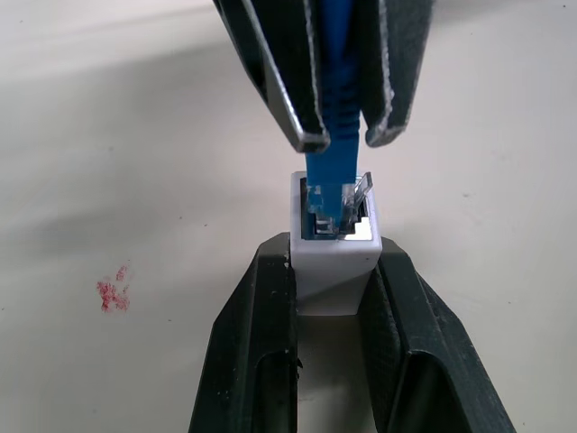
Input: Looking at this photo, what's the depth of the white coupler seen at (334, 257)?
Output: 0.073 metres.
Input: Measure how far the white coupler seen at (334, 257) and the spot at pixel (215, 354) are from each other.
Output: 0.029 metres.
Input: From where this photo was taken, how far away is the spot at pixel (105, 223)?
Output: 0.115 metres.
Input: Out of the spot at pixel (215, 354) and the spot at pixel (299, 299), which is closer in?
Output: The spot at pixel (215, 354).
